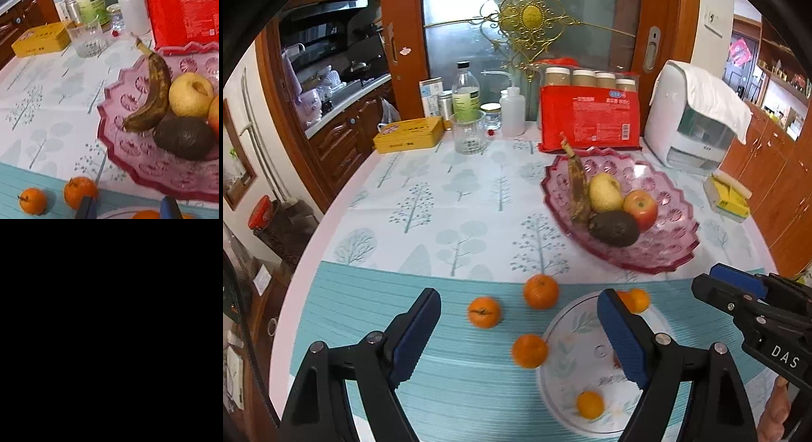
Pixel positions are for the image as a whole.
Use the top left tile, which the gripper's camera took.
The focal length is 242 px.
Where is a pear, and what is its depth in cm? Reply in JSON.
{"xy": [189, 94], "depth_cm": 31.6}
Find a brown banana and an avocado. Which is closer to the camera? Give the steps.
Brown banana: pixel (154, 92), depth ~ 34.7 cm
Avocado: pixel (184, 138), depth ~ 28.6 cm
Depths: 28.6 < 34.7
Closer to the camera: avocado
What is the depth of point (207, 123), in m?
0.321
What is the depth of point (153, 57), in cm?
34.7
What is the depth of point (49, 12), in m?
0.744
